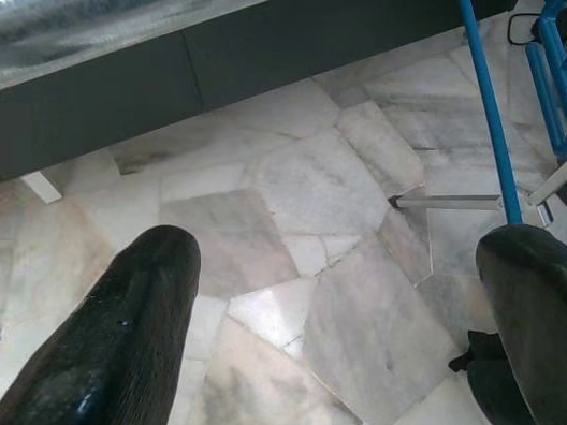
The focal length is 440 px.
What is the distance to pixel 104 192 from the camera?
0.998m

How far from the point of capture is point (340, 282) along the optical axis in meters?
0.887

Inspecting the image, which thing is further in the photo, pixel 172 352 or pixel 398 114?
pixel 398 114

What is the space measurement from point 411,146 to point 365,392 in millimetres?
563

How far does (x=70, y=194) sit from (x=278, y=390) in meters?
0.625

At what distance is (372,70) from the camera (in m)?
1.135

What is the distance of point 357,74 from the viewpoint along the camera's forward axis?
113.0 cm

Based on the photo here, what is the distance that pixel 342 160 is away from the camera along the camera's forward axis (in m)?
1.016

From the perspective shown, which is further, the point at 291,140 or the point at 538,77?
the point at 291,140

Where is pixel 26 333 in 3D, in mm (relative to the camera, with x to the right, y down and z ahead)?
(-495, 234, 868)

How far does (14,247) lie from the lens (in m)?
0.952

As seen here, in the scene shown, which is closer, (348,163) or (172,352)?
(172,352)

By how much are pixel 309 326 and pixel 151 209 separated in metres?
0.428

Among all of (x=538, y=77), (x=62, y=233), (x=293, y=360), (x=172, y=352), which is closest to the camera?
(x=172, y=352)

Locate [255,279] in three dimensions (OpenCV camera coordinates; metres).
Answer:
(-0.057, 0.137, 0.897)

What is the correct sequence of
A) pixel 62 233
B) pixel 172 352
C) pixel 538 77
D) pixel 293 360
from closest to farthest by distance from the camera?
pixel 172 352
pixel 538 77
pixel 293 360
pixel 62 233

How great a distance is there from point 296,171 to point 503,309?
0.929m

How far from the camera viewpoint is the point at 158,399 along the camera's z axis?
0.072m

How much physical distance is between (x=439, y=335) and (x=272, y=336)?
32.7 cm

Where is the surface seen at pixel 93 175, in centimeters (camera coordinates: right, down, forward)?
(-42.8, -8.4, 102.0)

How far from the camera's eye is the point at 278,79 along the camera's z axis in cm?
84.6

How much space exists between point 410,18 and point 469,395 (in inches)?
28.68

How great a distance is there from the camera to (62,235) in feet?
3.139
